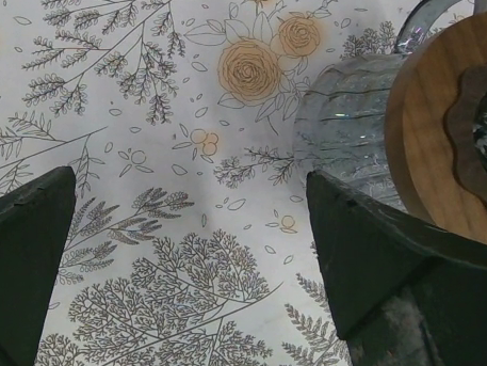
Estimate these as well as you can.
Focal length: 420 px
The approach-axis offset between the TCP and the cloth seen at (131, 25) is 13 cm.
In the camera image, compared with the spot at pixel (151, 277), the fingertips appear higher.
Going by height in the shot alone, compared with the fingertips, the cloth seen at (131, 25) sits higher.
